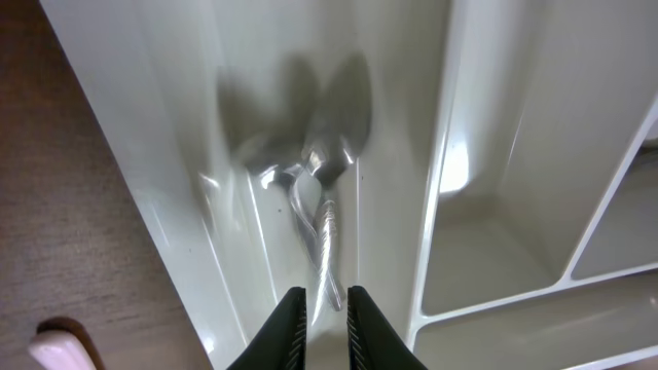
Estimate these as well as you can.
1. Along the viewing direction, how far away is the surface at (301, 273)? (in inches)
7.5 in from the camera.
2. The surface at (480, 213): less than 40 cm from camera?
yes
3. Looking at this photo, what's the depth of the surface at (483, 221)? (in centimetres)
Around 19.0 cm.
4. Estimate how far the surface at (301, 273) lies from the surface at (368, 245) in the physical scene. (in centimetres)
4.7 cm
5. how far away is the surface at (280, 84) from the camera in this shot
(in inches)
Depth: 5.1 in.
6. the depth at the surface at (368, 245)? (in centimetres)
I'd estimate 16.9 cm.
